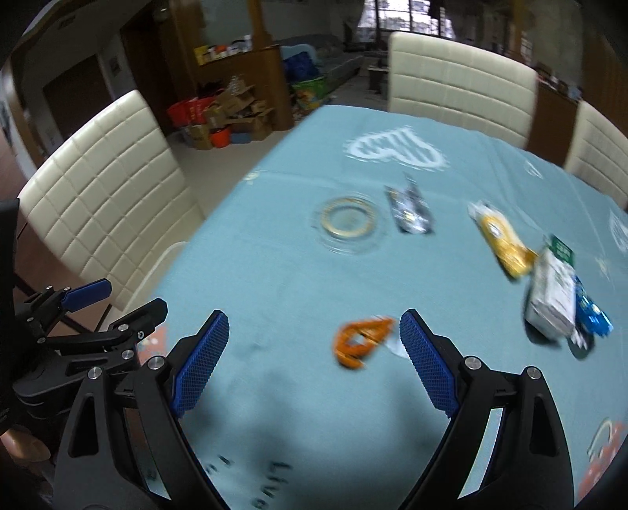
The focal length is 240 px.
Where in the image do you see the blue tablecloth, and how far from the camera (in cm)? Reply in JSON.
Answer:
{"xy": [274, 274], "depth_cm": 23.8}

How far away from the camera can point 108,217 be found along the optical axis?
1.344ft

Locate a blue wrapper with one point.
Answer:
(594, 318)

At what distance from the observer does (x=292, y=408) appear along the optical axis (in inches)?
6.26

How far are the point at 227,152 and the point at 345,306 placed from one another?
2.207 metres

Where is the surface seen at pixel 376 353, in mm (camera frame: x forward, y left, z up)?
(179, -51, -83)

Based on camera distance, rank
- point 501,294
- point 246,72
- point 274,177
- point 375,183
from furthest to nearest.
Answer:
point 246,72
point 274,177
point 375,183
point 501,294

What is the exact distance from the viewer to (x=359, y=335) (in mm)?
189

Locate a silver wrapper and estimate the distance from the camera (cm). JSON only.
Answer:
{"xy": [410, 207], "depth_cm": 25.9}

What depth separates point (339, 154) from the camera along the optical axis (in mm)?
358

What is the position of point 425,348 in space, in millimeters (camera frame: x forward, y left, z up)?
(86, -46, -40)

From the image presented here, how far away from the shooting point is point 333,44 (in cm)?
355.4

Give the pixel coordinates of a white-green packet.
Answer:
[554, 290]

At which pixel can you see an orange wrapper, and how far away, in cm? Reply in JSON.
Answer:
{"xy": [362, 341], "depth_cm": 18.6}

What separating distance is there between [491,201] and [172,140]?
11.554 ft

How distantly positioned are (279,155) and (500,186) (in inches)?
14.32

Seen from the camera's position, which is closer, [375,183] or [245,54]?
[375,183]

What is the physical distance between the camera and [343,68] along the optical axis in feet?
9.410

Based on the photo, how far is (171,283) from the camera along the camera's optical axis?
246mm

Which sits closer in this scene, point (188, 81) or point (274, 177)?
point (274, 177)

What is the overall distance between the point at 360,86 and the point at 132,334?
3.885m

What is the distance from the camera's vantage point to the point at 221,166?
6.166ft

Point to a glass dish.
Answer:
(349, 223)
